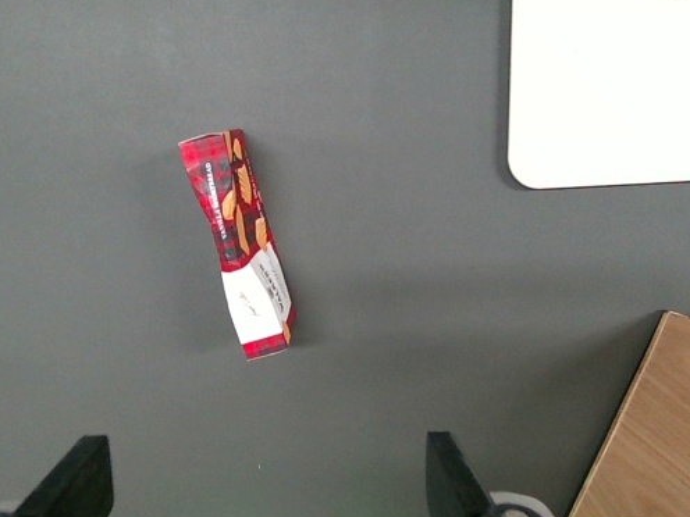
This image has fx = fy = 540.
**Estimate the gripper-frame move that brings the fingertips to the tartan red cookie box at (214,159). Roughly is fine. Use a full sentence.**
To bring the fingertips to the tartan red cookie box at (214,159), the gripper must move 0.06 meters left, 0.09 meters up and 0.32 meters forward.

